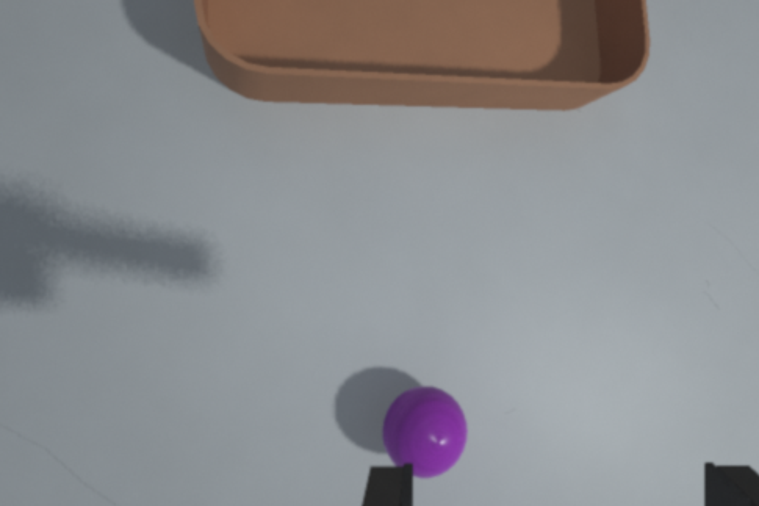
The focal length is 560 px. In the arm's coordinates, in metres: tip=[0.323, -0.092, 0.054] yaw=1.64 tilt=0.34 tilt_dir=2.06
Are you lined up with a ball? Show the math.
Ball: pixel (424, 431)
Where the gripper would land: (400, 373)
Gap right in the image ≈ 0.002 m
Gap up in the image ≈ -0.017 m
Image right, in the arm's axes = (cos(yaw), sin(yaw)) = (cos(1.64), sin(1.64)) = (-0.069, 0.998)
Image up, in the arm's axes = (-sin(yaw), cos(yaw)) = (-0.998, -0.069)
Move = gap right × image right + gap up × image up = 0.002 × (-0.069, 0.998) + (-0.017) × (-0.998, -0.069) = (0.017, 0.003) m
Target = tip + move = (0.323, -0.092) + (0.017, 0.003) = (0.340, -0.089) m
Distance to move = √(0.017² + 0.003²) = 0.017 m
Lined up (within 0.02 m)? 0.017 < 0.02, so yes
